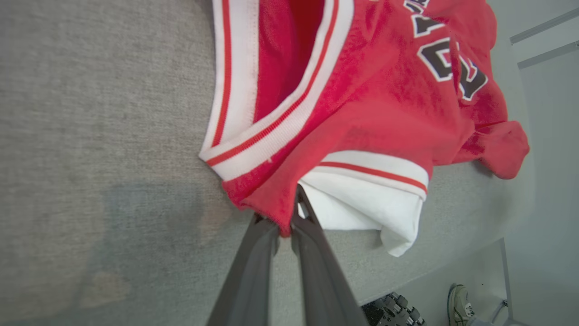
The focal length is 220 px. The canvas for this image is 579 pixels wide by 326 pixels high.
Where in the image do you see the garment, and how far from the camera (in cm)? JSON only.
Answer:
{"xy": [362, 104], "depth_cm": 12.7}

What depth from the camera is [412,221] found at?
0.148 meters

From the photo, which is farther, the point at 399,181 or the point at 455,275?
the point at 455,275

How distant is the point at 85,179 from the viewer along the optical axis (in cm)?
9.1

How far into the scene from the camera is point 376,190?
136 mm

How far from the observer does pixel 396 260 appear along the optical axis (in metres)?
0.204

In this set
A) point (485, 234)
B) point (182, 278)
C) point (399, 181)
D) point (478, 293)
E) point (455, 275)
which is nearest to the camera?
point (182, 278)

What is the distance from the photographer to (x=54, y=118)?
8.6 cm

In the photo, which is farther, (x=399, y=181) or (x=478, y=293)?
(x=478, y=293)

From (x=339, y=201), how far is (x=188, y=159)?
0.092 metres

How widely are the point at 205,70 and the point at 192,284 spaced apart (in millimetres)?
111

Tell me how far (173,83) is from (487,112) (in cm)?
30.4

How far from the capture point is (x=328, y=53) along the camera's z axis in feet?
0.351

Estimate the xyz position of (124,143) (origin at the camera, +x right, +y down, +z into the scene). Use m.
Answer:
(-0.073, -0.013, 0.098)

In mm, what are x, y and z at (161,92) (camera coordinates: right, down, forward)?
(-61, -39, 106)

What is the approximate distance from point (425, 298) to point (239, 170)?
0.951 m

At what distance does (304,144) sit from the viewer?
11.0cm

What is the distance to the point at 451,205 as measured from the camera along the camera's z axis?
0.253 m
